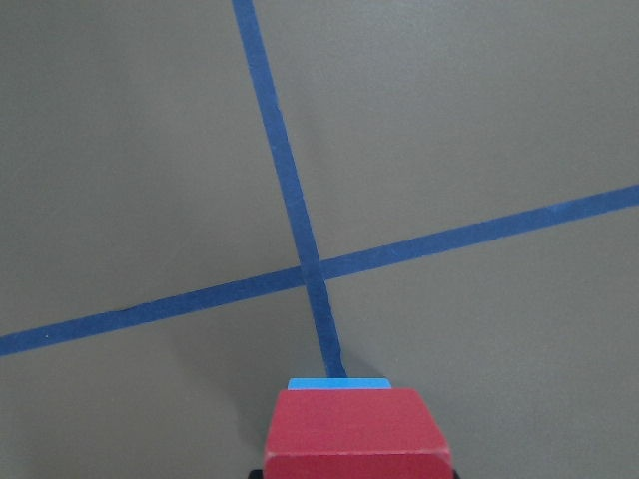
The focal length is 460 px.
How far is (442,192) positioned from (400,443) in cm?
13.0

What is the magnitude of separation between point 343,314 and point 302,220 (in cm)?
5.2

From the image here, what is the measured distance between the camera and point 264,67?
0.756 ft

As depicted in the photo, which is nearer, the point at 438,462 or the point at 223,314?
the point at 438,462

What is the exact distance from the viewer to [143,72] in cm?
23.1

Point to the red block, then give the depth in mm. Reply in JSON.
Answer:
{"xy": [356, 434], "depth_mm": 144}

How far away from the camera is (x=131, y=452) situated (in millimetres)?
233

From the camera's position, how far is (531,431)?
23.2 centimetres

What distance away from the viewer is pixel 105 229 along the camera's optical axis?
9.13 inches

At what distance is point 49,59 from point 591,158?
275 mm

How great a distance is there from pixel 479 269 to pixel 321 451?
0.133 metres

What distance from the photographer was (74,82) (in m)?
0.231

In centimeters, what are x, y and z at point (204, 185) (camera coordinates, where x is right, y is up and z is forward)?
(-5.8, 2.8, 23.1)

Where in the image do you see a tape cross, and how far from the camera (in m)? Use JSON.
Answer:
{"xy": [312, 270], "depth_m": 0.231}

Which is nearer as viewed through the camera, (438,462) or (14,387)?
(438,462)

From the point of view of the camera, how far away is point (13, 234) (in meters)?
0.232

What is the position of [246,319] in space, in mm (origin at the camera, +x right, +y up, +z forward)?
(-37, -39, 232)

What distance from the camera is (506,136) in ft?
0.755
